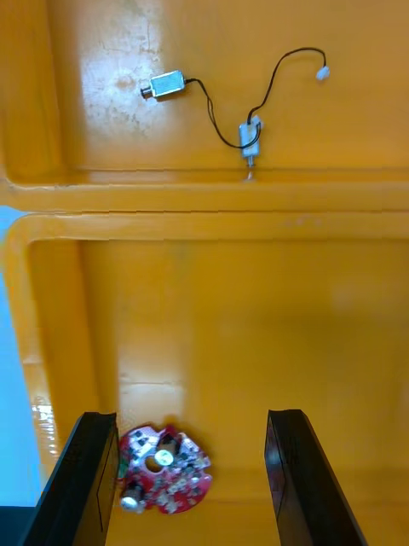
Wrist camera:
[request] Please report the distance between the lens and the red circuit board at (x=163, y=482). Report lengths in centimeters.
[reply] 29.6 centimetres
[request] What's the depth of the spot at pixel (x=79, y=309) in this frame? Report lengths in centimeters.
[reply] 25.6 centimetres
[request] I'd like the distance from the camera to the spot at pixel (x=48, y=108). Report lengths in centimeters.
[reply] 21.6 centimetres
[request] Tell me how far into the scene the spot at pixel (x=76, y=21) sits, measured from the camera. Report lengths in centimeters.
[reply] 21.0 centimetres
